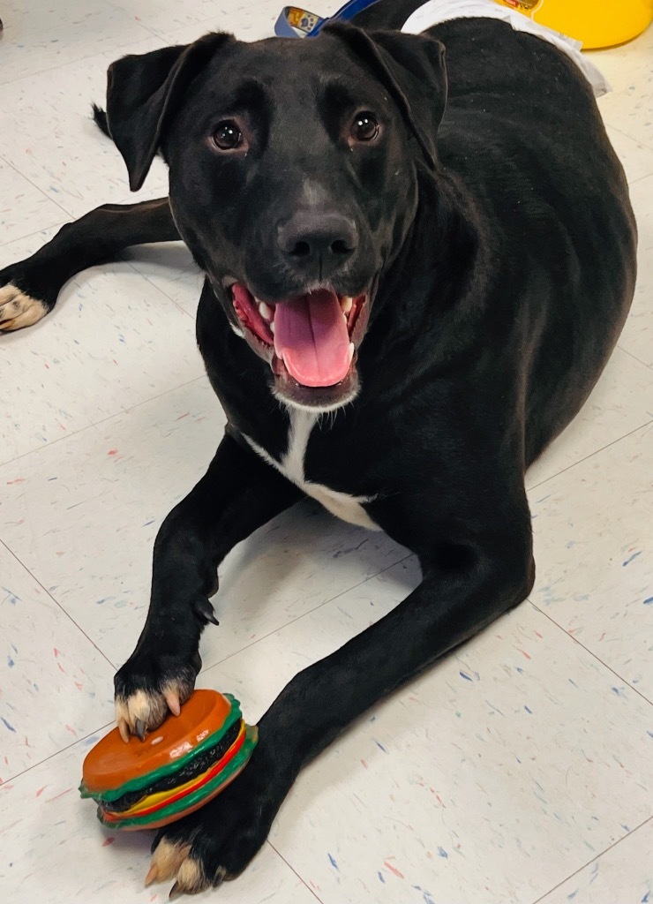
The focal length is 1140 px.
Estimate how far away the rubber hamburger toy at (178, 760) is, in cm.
150.2
